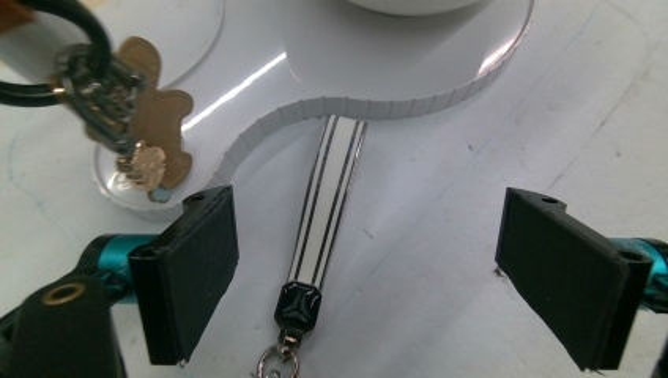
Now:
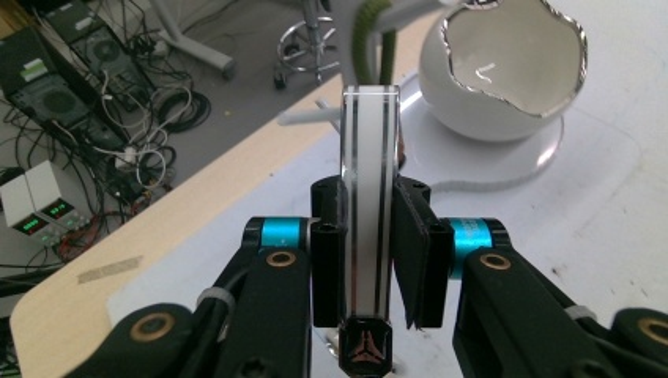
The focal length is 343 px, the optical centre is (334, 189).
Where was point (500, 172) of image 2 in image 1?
[417, 81]
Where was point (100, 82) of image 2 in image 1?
out of view
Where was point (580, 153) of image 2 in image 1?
[554, 49]
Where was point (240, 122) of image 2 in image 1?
hidden
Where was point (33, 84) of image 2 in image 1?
out of view
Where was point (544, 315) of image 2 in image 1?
on the gripper
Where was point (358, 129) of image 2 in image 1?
moved
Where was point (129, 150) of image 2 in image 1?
out of view
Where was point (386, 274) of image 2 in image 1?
on the gripper
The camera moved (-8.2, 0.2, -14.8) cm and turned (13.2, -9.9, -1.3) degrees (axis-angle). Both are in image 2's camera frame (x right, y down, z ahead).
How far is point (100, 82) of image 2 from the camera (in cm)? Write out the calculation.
In image 1: out of view, so can't triangulate
Estimated depth ~ 133.5 cm
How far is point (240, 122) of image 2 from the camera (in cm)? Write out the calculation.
In image 1: hidden, so can't triangulate
Estimated depth ~ 134.9 cm
